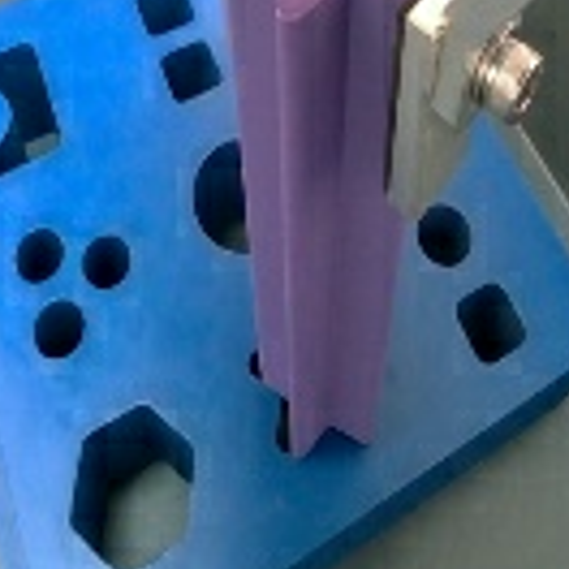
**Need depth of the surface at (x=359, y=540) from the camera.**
around 26.3 centimetres

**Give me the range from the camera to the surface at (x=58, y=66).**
around 30.1 centimetres

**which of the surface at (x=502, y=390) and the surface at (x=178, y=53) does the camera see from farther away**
the surface at (x=178, y=53)

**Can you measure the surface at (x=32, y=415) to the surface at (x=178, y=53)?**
around 14.2 centimetres

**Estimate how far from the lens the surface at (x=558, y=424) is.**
around 30.0 centimetres

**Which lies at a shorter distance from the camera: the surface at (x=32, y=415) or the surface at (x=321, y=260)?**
the surface at (x=321, y=260)

